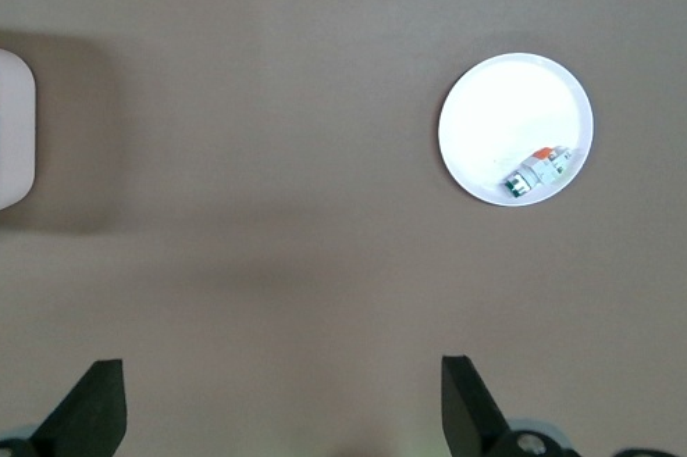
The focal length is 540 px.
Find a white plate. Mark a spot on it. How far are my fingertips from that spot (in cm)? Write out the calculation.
Where the fingertips would meet: pixel (283, 367), depth ≈ 16.4 cm
White plate: pixel (515, 106), depth ≈ 65.5 cm
Forward = object depth − fingertip depth = 65.5 − 16.4 = 49.1 cm
Right of the fingertips ≈ 25.0 cm
Down from the fingertips ≈ -13.9 cm
Distance = √(forward² + right² + down²) = √(49.1² + 25.0² + (-13.9)²) = 56.8 cm
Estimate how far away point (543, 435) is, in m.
0.10
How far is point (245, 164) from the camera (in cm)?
68.4
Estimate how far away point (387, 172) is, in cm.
67.8
